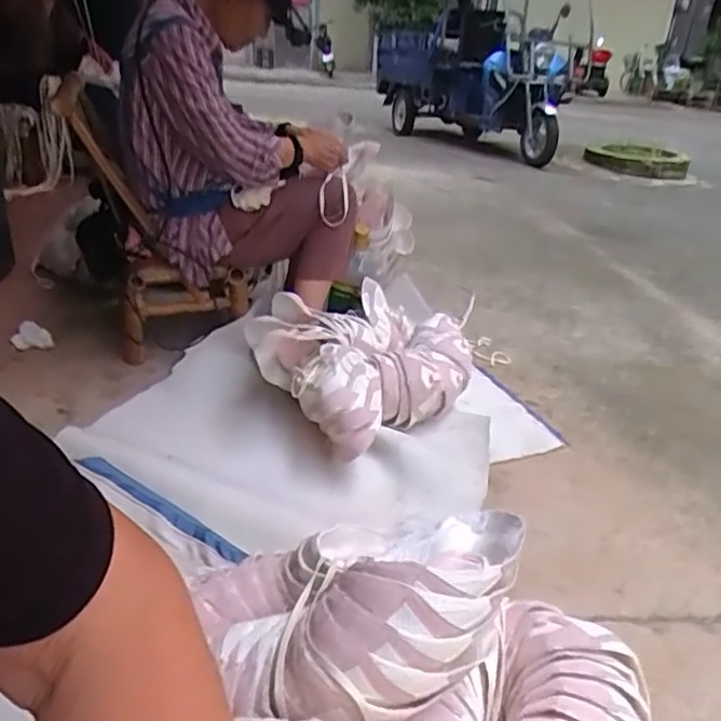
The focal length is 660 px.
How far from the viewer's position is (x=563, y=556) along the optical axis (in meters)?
1.12

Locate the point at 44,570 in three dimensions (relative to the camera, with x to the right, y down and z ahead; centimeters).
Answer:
(-12.4, 8.2, 25.9)

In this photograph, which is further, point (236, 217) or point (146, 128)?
point (236, 217)

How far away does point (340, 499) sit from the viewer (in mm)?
1257

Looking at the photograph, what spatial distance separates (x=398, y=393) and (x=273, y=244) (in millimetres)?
516

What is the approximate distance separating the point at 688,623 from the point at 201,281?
1.14m

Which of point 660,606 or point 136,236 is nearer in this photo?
point 660,606

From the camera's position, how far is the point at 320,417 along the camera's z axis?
1234 mm

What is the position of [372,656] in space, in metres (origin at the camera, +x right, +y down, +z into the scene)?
(0.011, 0.270, 0.602)

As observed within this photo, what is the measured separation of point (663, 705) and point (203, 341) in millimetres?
1133

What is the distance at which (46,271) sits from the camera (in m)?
1.90

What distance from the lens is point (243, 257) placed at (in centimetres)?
167.4

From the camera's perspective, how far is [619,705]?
712 mm

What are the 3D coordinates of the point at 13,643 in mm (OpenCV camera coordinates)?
(-134, 109, 255)

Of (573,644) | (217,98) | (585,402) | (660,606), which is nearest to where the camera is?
(573,644)

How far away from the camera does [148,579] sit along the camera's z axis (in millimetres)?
290

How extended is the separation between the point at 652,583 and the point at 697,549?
143mm

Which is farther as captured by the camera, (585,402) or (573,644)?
(585,402)

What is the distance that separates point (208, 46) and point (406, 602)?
3.723ft

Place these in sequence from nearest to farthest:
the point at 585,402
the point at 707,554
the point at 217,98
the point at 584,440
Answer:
1. the point at 707,554
2. the point at 217,98
3. the point at 584,440
4. the point at 585,402

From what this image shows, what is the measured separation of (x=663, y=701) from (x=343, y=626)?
536 millimetres

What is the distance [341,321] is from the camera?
145.1 cm

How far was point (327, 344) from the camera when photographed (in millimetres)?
1323
